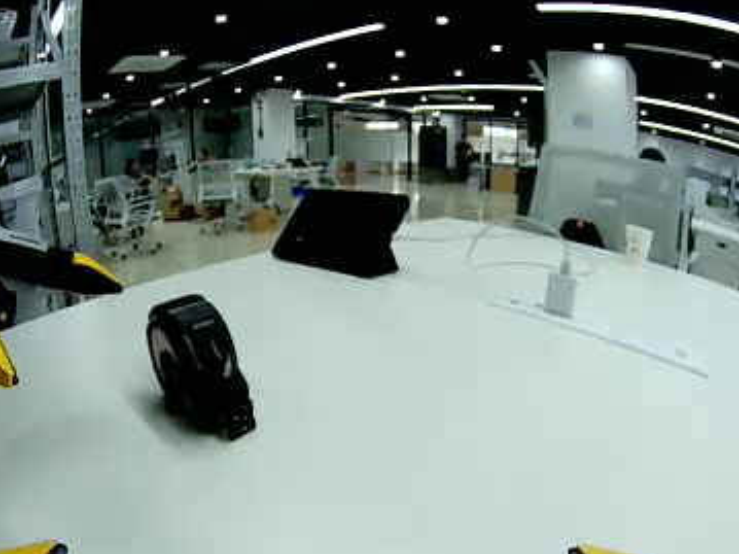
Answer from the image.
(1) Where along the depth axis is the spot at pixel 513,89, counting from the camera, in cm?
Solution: 518.6 cm
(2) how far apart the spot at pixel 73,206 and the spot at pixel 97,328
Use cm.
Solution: 61.4 cm
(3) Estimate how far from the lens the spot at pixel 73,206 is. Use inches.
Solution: 34.3 in
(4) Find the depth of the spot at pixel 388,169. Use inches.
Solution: 208.8 in
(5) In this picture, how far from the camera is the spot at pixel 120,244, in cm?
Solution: 395.0 cm
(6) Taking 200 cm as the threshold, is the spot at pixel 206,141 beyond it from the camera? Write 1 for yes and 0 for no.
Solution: 1
